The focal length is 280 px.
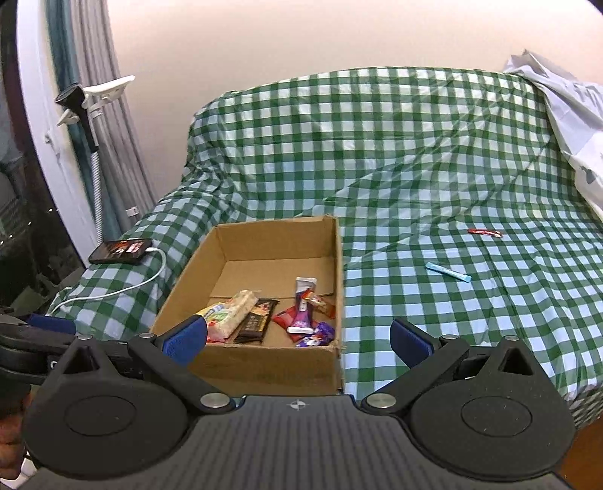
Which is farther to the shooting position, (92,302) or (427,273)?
(427,273)

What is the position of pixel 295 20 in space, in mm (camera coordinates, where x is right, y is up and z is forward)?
(-12, 791, 721)

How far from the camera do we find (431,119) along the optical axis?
69.2cm

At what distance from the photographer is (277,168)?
829mm

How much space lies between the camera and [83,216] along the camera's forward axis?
987mm

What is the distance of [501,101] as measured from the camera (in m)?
0.618

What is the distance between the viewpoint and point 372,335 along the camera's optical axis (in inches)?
18.40

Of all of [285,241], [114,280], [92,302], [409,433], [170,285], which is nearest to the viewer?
[409,433]

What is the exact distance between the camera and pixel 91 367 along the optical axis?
0.233ft

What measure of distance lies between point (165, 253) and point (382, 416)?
0.605m

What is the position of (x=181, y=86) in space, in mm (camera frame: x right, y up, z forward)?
(-461, 650, 899)

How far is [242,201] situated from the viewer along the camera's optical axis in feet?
2.801

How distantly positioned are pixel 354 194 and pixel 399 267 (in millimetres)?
253

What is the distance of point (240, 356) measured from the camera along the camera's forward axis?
1.119 feet

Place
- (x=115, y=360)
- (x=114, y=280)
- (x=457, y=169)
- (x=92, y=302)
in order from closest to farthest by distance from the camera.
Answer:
(x=115, y=360) → (x=92, y=302) → (x=114, y=280) → (x=457, y=169)

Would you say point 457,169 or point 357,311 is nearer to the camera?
point 357,311

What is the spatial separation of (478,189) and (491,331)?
461mm

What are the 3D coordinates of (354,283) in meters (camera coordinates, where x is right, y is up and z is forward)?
(0.117, -0.067, 0.596)

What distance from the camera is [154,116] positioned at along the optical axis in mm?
980

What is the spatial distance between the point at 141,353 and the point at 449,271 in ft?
2.002

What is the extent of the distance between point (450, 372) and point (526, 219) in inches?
34.33

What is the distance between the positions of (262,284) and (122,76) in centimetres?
112.4

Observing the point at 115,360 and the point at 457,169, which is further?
the point at 457,169
